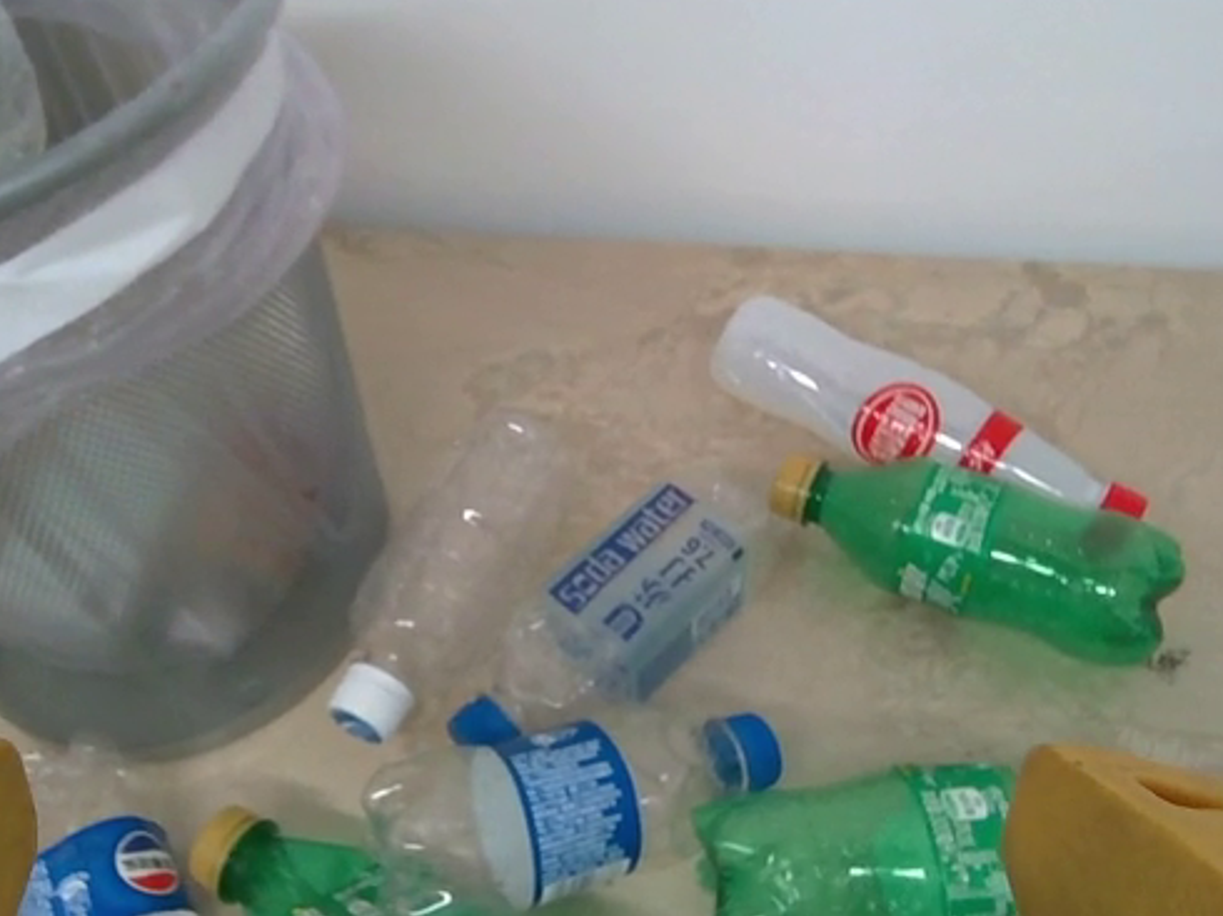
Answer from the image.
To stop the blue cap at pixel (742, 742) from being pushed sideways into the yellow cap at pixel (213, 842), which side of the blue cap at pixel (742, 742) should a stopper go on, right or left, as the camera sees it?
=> Left.
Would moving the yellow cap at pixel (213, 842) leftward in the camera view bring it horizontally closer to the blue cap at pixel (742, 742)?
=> No.
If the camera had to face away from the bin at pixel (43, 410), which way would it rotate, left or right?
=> Right.
